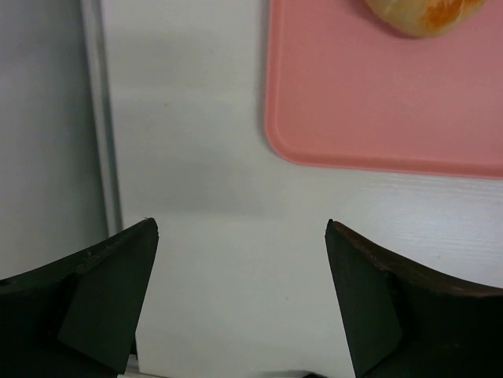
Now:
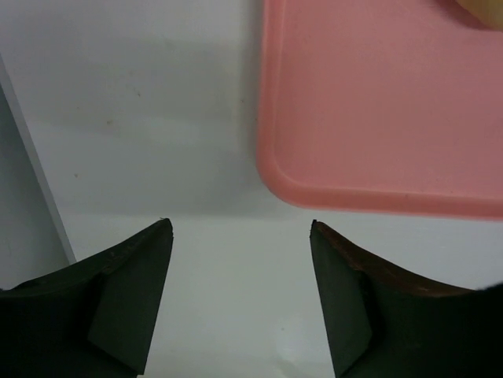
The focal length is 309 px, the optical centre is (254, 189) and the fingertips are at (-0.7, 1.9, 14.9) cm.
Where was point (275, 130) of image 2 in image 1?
[278, 107]
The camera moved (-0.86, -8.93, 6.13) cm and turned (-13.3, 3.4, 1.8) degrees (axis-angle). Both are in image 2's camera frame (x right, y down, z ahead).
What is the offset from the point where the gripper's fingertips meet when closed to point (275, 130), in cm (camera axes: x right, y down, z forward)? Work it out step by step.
In image 1: (278, 107)
Lens distortion: small
Without the rotation = (278, 107) rotated by (13.3, -3.4, -1.8) degrees = (257, 23)
Shift in y = 23 − 130 = -107 px
Pixels from centre = 23 − 189 = -166 px
Depth = (focal length × move down − pixels from centre × move ahead) / shift = (309 × (-8.93) − (-166) × 6.13) / (-107) = (-2759.37 − (-1017.58)) / (-107) = -1741.79 / (-107) = 16.3 cm
Right of the camera = (x − centre x) × depth / focal length = (275 − 254) × 16.3 / 309 = 1.1 cm
Down from the camera = (y − centre y) × depth / focal length = (130 − 189) × 16.3 / 309 = -3.1 cm
Offset = (right, down, depth) − fingertips = (1.1, -3.1, 16.3) − (-0.7, 1.9, 14.9) = (1.8, -5.0, 1.4) cm
Between the fingers? no
